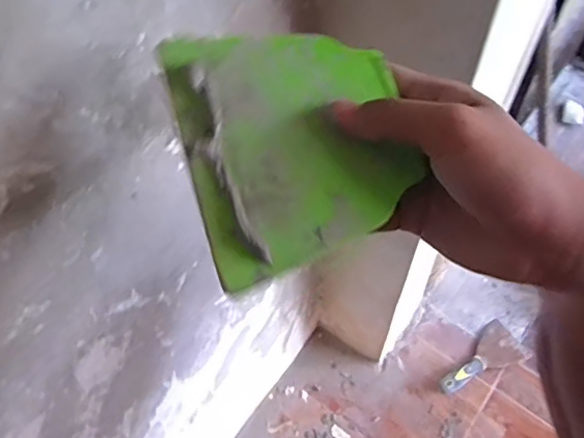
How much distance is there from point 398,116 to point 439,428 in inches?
39.26

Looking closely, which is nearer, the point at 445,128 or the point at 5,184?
the point at 445,128

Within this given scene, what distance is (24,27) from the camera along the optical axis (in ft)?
0.914

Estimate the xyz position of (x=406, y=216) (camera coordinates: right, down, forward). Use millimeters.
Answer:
(58, -1, 294)

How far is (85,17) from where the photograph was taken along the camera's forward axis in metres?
0.304

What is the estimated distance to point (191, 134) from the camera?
0.273m

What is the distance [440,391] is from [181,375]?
2.083 feet

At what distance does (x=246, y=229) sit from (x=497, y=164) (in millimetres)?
110

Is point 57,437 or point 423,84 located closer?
point 423,84

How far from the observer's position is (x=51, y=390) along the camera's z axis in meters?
0.478

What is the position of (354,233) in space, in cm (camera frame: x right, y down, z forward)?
(2.9, 0.6, 26.8)

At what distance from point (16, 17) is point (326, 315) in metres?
0.943

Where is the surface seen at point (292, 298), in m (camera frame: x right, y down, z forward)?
(0.001, 0.128, 0.951)

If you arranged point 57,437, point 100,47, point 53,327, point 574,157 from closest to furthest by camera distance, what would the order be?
point 100,47, point 53,327, point 57,437, point 574,157

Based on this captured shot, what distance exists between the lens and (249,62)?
28.3 cm

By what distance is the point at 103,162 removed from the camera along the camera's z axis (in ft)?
1.245

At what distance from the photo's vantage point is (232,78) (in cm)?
28.2

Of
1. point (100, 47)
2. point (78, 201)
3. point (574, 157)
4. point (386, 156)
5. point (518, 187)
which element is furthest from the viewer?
point (574, 157)

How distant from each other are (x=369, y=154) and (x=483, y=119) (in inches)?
2.15

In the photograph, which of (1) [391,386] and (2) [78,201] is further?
(1) [391,386]

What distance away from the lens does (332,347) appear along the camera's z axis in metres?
1.189

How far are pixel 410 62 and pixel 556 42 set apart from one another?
1403mm

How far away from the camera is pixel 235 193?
260 mm
